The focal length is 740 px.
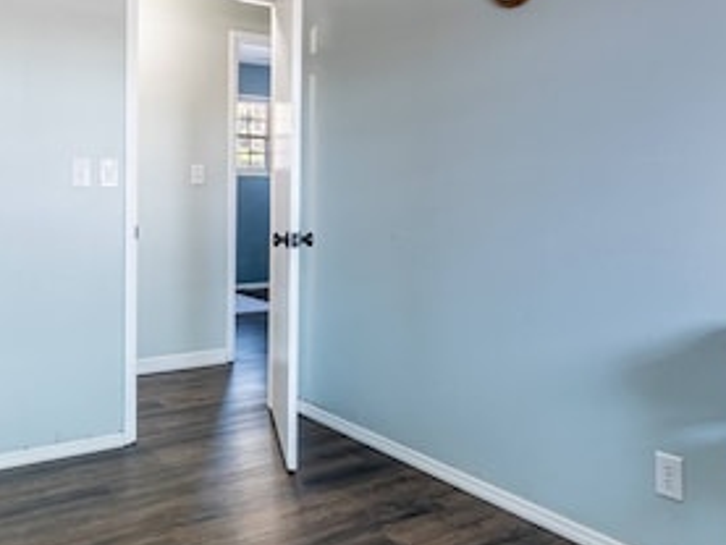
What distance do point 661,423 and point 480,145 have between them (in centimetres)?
115

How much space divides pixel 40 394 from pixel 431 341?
1701 mm

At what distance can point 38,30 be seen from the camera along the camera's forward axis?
297cm

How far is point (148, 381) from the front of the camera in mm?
4428

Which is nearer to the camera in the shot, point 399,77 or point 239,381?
point 399,77

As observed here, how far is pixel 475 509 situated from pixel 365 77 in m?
1.91

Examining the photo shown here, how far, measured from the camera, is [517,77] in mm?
2740

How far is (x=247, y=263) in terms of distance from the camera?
310 inches

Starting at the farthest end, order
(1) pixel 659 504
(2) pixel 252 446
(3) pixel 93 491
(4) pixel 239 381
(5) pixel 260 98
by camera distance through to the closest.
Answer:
(5) pixel 260 98 > (4) pixel 239 381 > (2) pixel 252 446 > (3) pixel 93 491 > (1) pixel 659 504

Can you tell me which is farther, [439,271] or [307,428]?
[307,428]

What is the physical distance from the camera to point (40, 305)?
3126mm

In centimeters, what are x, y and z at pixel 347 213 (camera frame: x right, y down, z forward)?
(-9, -30, 362)

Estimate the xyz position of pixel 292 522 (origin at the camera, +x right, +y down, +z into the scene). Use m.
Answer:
(-0.27, 0.88, 2.75)

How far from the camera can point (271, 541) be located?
2604 millimetres

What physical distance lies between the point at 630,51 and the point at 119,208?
2.19 metres

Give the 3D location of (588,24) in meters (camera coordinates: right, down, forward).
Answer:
(0.74, -0.83, 2.50)

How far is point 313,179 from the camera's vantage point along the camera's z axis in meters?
3.82

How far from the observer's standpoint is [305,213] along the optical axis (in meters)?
3.88

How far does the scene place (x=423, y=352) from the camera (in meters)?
3.26

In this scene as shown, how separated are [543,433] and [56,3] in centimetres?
262

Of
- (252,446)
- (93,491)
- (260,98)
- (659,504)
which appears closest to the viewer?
(659,504)

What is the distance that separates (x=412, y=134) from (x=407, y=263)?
0.56 metres

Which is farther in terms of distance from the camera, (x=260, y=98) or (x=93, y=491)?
(x=260, y=98)
